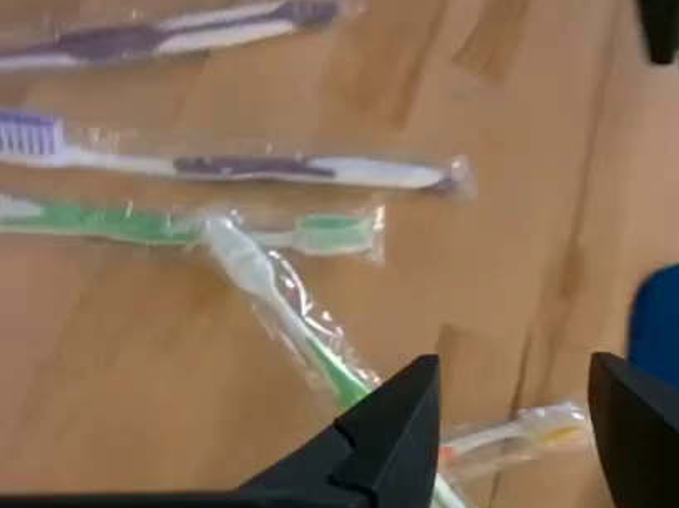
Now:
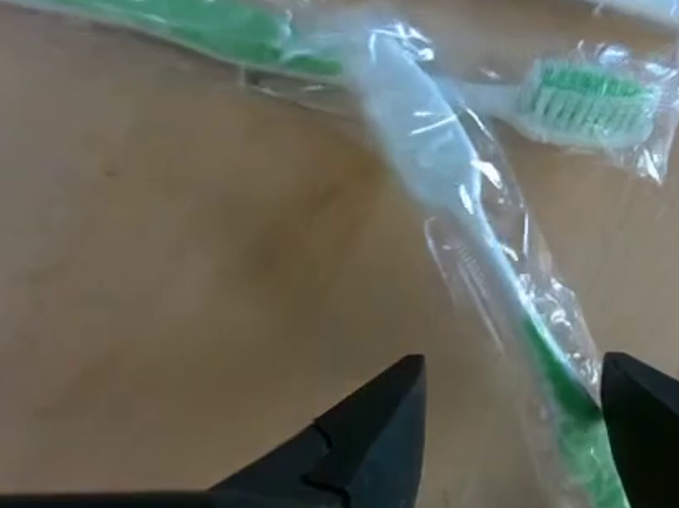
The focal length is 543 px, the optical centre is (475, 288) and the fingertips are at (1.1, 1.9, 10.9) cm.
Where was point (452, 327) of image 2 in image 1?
[277, 361]
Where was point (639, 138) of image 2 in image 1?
[366, 246]
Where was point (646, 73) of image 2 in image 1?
[359, 214]
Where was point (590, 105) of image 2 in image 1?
[333, 234]
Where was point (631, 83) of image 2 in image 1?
[352, 220]
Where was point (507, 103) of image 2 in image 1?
[289, 240]
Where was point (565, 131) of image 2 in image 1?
[324, 249]
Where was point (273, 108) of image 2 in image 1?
[165, 261]
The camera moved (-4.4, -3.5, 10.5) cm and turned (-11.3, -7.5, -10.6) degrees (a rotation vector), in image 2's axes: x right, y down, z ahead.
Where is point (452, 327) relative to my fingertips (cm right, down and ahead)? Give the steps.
In image 1: (277, 361)
Lens distortion: small
With the camera's turn undone = (277, 361) rotated by (11.3, 7.5, 10.6) degrees = (354, 223)
Disparity in y = 223 - 327 = -104 px
Pixels from centre = 223 - 288 = -65 px
Depth = (focal length * move down - pixels from centre * move ahead) / disparity = (543 * (-3.5) - (-65) * 10.5) / (-104) = (-1900.5 - (-682.5)) / (-104) = -1218 / (-104) = 11.7 cm
Right of the camera = (x - centre x) * depth / focal length = (452 - 475) * 11.7 / 543 = -0.5 cm
Down from the camera = (y - centre y) * depth / focal length = (327 - 288) * 11.7 / 543 = 0.8 cm
Offset = (right, down, depth) - fingertips = (-0.5, 0.8, 11.7) - (1.1, 1.9, 10.9) = (-1.6, -1.1, 0.8) cm
Between the fingers? maybe
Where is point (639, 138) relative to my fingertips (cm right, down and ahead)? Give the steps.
In image 1: (366, 246)
Lens distortion: small
With the camera's turn undone = (366, 246) rotated by (11.3, 7.5, 10.6) degrees = (455, 124)
Disparity in x = 455 - 639 = -184 px
Pixels from centre = 455 - 475 = -20 px
Depth = (focal length * move right - pixels from centre * move ahead) / disparity = (543 * (-4.4) - (-20) * 10.5) / (-184) = (-2389.2 - (-210)) / (-184) = -2179.2 / (-184) = 11.8 cm
Right of the camera = (x - centre x) * depth / focal length = (639 - 475) * 11.8 / 543 = 3.6 cm
Down from the camera = (y - centre y) * depth / focal length = (138 - 288) * 11.8 / 543 = -3.3 cm
Offset = (right, down, depth) - fingertips = (3.6, -3.3, 11.8) - (1.1, 1.9, 10.9) = (2.5, -5.2, 0.9) cm
Between the fingers? no
